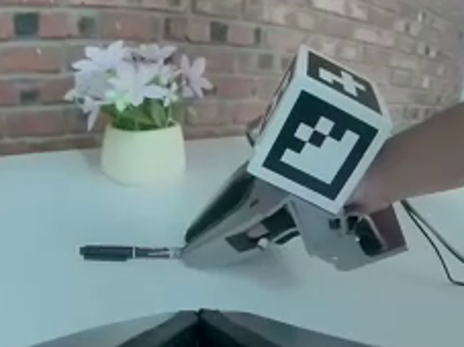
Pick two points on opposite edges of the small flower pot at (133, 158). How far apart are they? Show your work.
True span ≈ 12.4 cm
Opposite edges: (100, 157), (184, 154)
Span in pixels = √((184 − 100)² + (157 − 154)²) = 84 px
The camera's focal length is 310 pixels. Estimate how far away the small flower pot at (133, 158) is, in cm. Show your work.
Distance = focal length × true span ÷ span in pixels = 310 × 12.4 ÷ 84 = 45.8 cm
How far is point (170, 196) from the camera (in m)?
0.411
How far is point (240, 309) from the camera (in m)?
0.231
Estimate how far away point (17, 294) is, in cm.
22.2
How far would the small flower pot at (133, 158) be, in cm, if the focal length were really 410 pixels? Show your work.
Distance = focal length × true span ÷ span in pixels = 410 × 12.4 ÷ 84 = 60.5 cm
